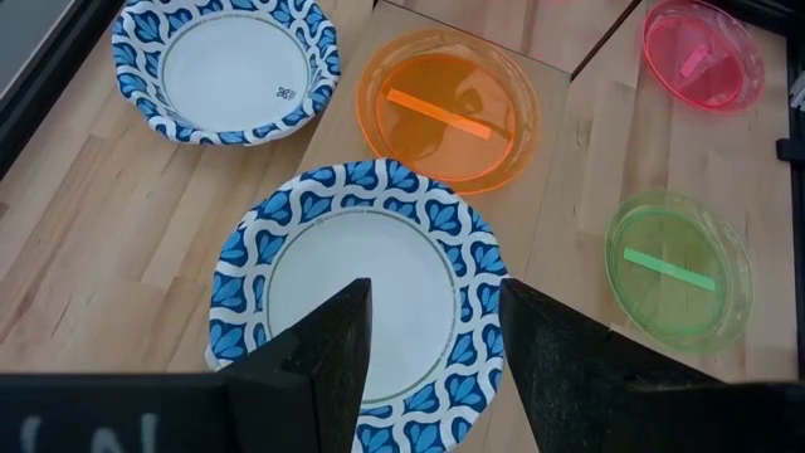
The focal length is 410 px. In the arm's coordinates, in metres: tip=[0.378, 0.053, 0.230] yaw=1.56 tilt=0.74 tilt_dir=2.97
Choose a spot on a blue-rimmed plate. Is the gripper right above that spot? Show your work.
Blue-rimmed plate: pixel (408, 271)
Where the gripper would land: (383, 355)
Offset right in the image ≈ 0.015 m
Offset up in the image ≈ 0.056 m
Image right, in the arm's axes = (cos(yaw), sin(yaw)) = (cos(1.56), sin(1.56)) = (0.011, 1.000)
Image up, in the arm's axes = (-sin(yaw), cos(yaw)) = (-1.000, 0.011)
Move = offset right * image right + offset up * image up = 0.015 * (0.011, 1.000) + 0.056 * (-1.000, 0.011) = (-0.056, 0.016) m
Target = tip + move = (0.378, 0.053) + (-0.056, 0.016) = (0.322, 0.069) m
Length of the move = sqrt((-0.056)^2 + 0.016^2) = 0.058 m
Lined up (within 0.02 m)? 0.058 >= 0.02, so no
